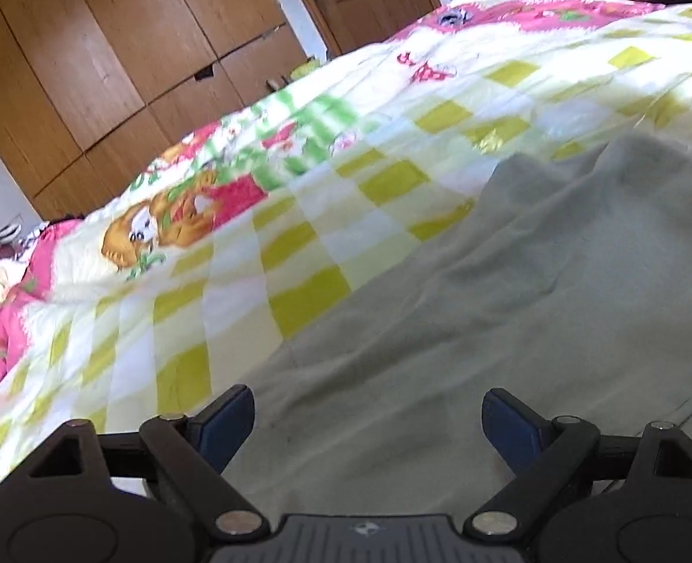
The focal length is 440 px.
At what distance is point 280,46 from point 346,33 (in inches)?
29.83

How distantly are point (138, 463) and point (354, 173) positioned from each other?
41.0 centimetres

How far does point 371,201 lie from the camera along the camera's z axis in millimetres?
376

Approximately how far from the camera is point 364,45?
2608 millimetres

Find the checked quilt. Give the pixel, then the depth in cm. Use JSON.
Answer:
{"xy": [362, 179], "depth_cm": 41.4}

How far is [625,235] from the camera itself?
201 mm

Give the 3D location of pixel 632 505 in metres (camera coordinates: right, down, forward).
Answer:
(0.048, 0.037, 0.054)

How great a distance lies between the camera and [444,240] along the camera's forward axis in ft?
0.865

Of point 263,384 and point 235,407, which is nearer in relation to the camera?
point 235,407

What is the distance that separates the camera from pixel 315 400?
0.668 ft

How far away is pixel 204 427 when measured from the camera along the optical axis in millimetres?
103

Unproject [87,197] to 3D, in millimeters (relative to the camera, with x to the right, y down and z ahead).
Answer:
(-1377, -452, 1993)

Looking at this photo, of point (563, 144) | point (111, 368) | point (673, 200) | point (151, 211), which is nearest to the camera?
point (673, 200)

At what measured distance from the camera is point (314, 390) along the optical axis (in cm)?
20.7

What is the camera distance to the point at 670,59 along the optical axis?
1.097ft

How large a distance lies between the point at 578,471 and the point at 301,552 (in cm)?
5.5

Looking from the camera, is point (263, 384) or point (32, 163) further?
point (32, 163)

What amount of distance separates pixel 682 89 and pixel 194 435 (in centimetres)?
44.8
